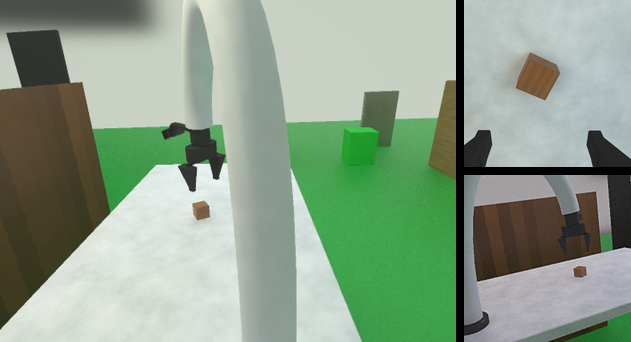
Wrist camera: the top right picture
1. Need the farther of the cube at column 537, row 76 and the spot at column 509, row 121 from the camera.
The spot at column 509, row 121.
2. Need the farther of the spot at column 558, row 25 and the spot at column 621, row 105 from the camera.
The spot at column 621, row 105.
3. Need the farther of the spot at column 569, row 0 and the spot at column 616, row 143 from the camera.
The spot at column 616, row 143.
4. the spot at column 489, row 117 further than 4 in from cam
Yes.
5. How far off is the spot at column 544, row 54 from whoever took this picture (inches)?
8.2 in.
